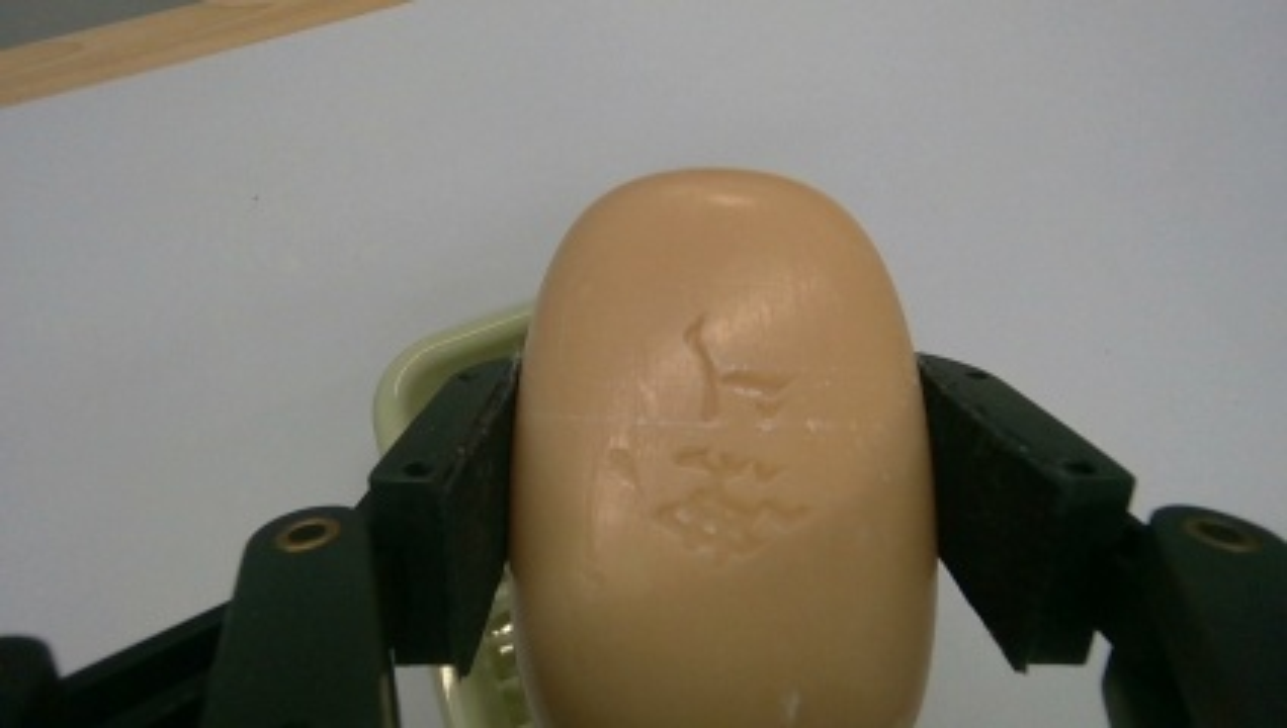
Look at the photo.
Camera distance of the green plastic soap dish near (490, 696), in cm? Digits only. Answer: 13.5
